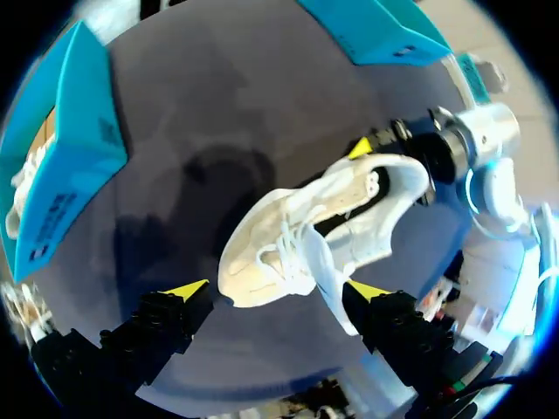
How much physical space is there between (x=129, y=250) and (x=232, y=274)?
0.567 ft

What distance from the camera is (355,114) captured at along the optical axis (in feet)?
0.836

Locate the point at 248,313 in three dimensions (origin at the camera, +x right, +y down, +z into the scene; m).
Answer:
(-0.047, 0.158, 0.259)

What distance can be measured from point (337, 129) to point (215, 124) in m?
0.178

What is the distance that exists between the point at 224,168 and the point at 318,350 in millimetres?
392

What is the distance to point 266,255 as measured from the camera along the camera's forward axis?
0.176 meters

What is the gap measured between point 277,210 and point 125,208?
0.215 metres

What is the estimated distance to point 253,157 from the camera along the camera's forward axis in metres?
0.230

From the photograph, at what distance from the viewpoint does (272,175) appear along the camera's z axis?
240 millimetres

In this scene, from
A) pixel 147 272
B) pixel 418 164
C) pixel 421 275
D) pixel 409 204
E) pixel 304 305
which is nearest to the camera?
pixel 418 164

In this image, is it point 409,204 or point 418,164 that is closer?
point 418,164

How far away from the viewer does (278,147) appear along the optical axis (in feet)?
0.773

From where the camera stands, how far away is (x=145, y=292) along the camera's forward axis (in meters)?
0.217

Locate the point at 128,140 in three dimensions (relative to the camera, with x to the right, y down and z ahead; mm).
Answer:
(-212, -104, 183)

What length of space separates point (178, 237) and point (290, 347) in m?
0.285

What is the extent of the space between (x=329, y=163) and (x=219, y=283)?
21.6cm

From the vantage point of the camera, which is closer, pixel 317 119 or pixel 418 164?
pixel 418 164

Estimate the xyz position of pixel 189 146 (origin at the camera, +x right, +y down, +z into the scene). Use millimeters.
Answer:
(-114, -88, 209)

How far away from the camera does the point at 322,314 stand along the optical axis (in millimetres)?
293

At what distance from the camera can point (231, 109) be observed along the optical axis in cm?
21.4

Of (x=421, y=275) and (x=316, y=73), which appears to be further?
(x=421, y=275)

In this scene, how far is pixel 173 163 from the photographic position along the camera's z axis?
0.679ft

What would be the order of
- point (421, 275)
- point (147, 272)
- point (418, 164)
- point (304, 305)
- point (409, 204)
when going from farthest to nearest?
point (421, 275) → point (304, 305) → point (147, 272) → point (409, 204) → point (418, 164)
